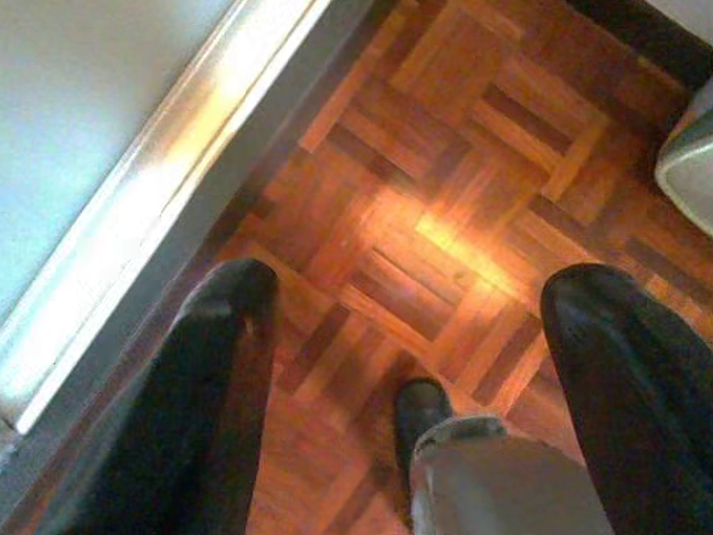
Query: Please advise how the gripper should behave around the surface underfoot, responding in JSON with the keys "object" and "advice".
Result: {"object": "floor", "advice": "Do not attempt to grasp it; keep the fingertips clear of the surface to avoid scratching it."}
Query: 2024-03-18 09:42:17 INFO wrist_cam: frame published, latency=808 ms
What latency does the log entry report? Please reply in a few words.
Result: 808 ms
Query: Less than 100 cm between the lens and the point at (x=415, y=42)?
Result: yes
Query: The parquet floor @ (x=478, y=180) — depth (centimetres)?
Result: 63.9 cm
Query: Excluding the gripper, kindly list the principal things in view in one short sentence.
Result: The view contains a parquet floor, a dark shoe, a pale trouser leg, a shiny pale strip beside a grey-blue surface, and part of a pale rounded object.
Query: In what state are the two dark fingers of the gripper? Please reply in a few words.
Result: Open, with nothing held between them.
